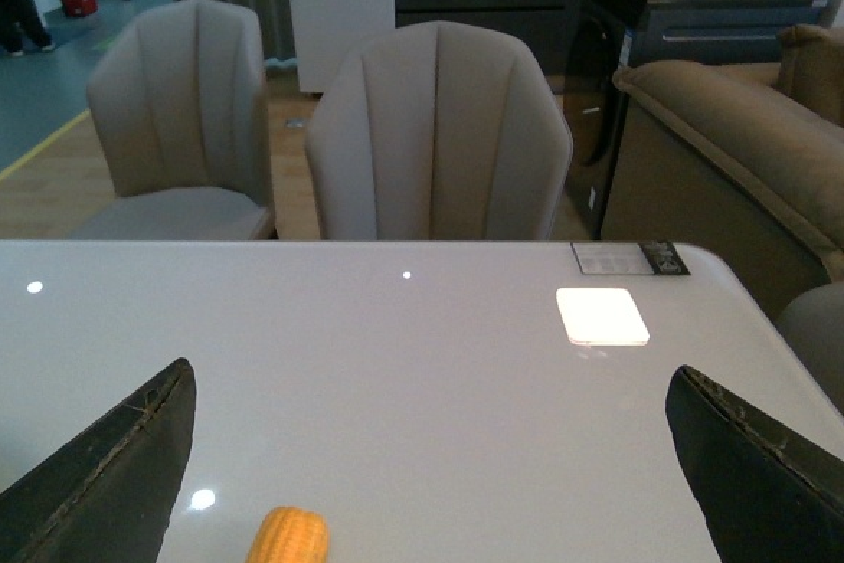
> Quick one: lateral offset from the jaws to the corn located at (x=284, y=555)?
For the corn located at (x=284, y=555): 0.072 m to the left.
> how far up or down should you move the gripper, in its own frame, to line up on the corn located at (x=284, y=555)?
It's 0.278 m down.
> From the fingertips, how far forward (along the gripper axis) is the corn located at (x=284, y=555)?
Looks like 0.142 m.
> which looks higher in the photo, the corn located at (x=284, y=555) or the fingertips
The fingertips are higher in the photo.
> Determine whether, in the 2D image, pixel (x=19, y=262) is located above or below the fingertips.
In the 2D image, pixel (x=19, y=262) is above the fingertips.
